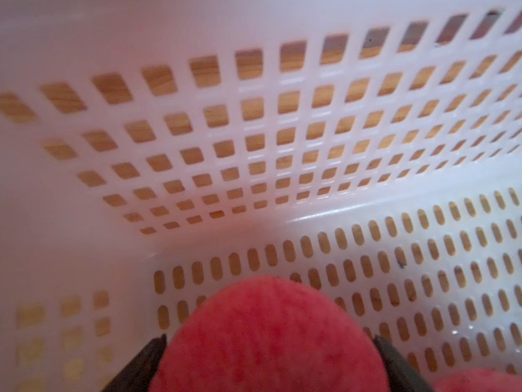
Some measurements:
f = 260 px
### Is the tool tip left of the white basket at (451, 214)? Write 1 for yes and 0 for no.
1

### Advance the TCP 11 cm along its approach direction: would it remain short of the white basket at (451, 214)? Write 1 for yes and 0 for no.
0

